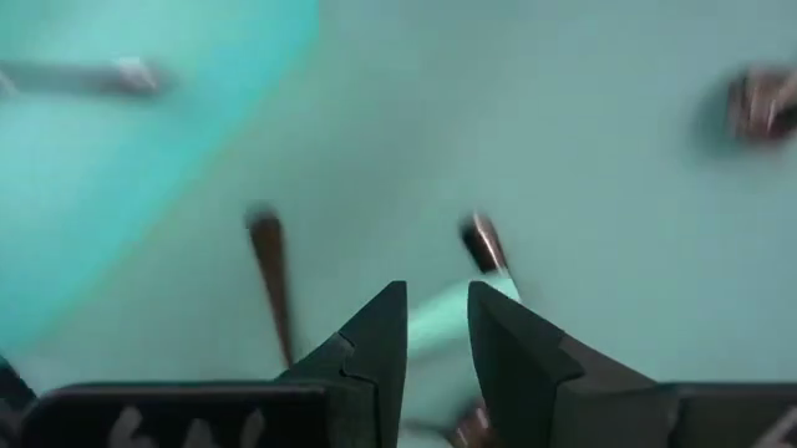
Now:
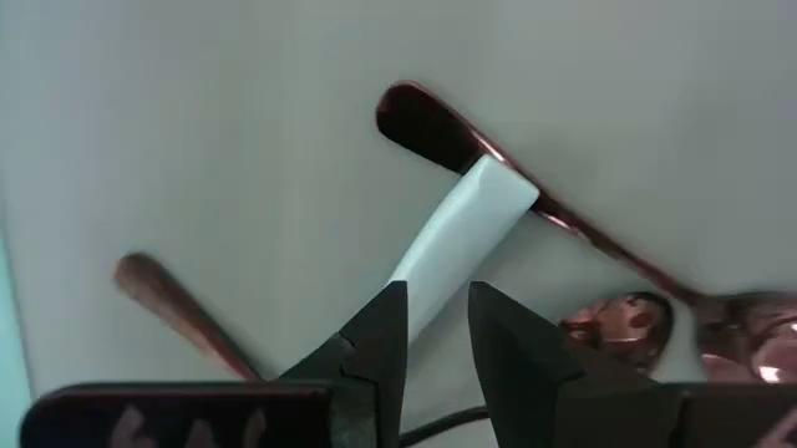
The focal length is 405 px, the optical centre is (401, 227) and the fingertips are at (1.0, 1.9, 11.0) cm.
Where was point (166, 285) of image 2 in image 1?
[270, 253]
